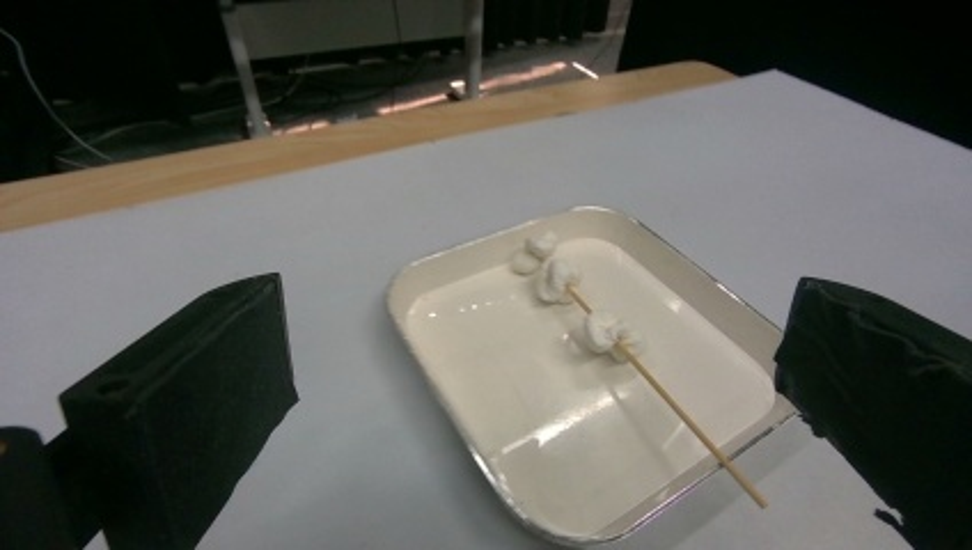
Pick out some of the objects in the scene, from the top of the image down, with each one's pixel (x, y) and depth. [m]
- white clay piece: [542, 246]; 0.276 m
- white clay piece: [555, 278]; 0.260 m
- white clay piece: [604, 333]; 0.224 m
- white rectangular tray: [571, 438]; 0.199 m

